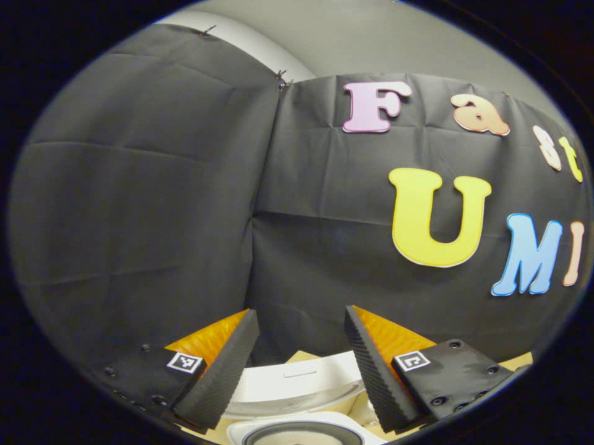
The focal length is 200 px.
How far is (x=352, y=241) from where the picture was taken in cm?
62.6

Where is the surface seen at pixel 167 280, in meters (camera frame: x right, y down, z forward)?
(-0.417, 0.210, 0.513)

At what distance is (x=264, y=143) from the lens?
2.584 feet

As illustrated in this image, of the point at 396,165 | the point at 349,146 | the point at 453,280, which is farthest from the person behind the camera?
the point at 349,146

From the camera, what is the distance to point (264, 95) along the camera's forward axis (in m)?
0.741

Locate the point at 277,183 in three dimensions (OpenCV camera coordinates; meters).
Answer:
(-0.078, -0.175, 0.770)

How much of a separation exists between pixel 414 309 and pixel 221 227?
74.3 centimetres

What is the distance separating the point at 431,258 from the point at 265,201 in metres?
0.648

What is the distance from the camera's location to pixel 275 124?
81.5 cm

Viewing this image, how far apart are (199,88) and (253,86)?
28.6 centimetres

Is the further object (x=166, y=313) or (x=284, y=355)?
(x=284, y=355)

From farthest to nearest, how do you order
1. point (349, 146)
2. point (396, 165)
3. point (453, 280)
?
point (349, 146), point (396, 165), point (453, 280)

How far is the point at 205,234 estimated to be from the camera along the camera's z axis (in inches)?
24.47

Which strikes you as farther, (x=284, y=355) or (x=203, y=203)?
(x=284, y=355)

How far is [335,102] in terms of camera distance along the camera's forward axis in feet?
2.331

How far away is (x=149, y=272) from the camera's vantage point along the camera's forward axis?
0.464 metres

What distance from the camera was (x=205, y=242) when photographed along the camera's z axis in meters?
0.625

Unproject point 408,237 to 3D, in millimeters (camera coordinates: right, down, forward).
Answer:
(347, 53, 542)

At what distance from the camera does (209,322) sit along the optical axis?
0.628m

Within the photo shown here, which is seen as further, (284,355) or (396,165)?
(284,355)

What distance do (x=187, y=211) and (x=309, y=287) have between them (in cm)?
51.5

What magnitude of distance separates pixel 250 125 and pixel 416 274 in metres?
0.878

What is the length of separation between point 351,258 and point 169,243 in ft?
1.939
